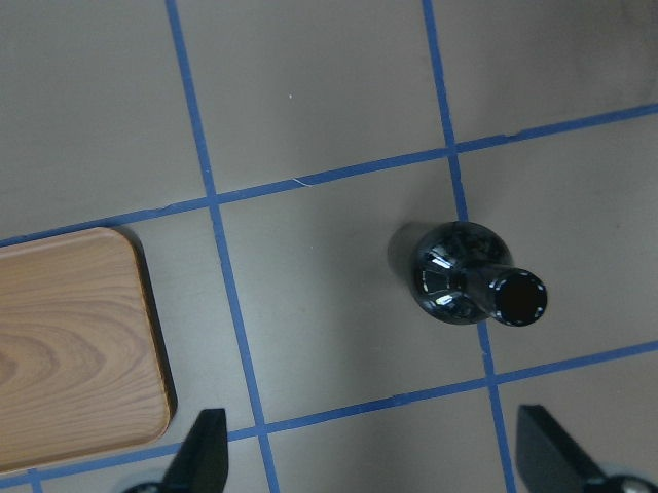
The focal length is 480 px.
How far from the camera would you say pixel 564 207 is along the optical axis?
1.577 feet

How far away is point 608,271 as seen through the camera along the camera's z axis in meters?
0.486

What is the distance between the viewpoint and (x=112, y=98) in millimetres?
468

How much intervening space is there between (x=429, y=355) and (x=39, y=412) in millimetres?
405

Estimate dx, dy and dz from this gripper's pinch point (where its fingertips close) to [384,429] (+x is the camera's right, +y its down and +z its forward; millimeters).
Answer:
(42, 132, 336)

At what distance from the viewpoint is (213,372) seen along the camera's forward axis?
0.489 metres

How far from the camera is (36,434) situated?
49.0 cm

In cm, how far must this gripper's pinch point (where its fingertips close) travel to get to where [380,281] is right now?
32.8

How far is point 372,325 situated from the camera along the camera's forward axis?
48.8 centimetres

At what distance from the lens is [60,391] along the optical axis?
19.19 inches

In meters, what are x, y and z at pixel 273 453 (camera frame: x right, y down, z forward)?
(-0.060, 0.214, 0.496)

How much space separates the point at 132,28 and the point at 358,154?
25.2cm

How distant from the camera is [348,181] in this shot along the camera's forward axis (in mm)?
477

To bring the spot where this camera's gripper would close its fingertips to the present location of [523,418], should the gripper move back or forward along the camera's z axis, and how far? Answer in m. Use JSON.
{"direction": "back", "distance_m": 0.018}

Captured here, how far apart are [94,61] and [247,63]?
0.150m

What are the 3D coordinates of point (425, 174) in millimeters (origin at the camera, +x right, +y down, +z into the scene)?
(93, -74, 477)

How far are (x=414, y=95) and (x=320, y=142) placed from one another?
0.342 ft

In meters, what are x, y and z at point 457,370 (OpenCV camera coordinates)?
(0.129, 0.126, 0.492)

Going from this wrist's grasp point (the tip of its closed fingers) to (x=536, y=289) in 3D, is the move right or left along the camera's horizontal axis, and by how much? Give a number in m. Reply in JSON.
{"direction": "right", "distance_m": 0.087}

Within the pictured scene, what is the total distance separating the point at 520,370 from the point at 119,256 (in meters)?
0.425

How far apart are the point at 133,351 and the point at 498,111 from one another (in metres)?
0.439

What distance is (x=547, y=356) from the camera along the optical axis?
0.492 m
